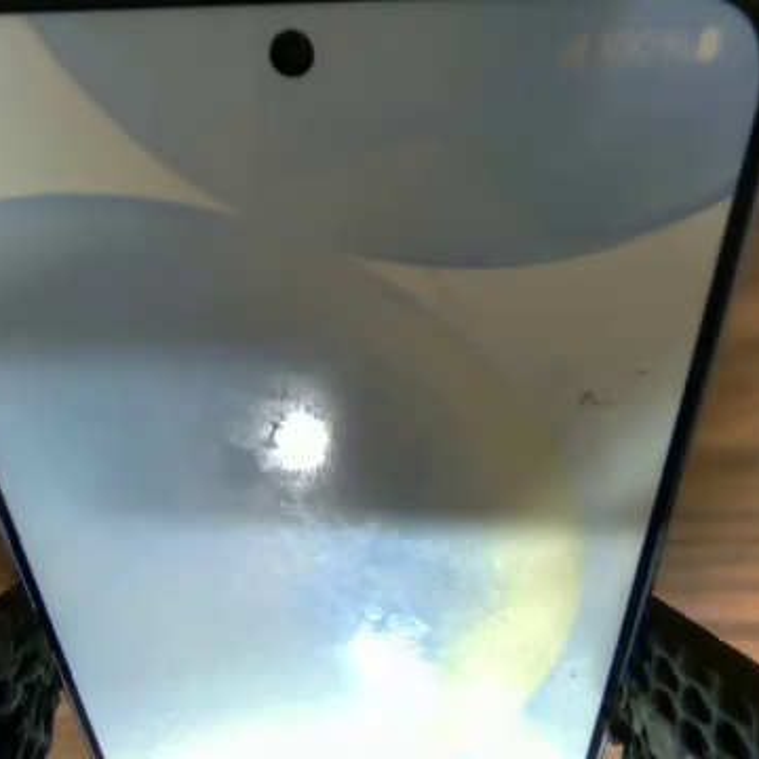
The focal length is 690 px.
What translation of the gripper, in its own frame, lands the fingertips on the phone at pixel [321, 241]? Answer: Left: 0.002 m, up: 0.057 m and back: 0.011 m.
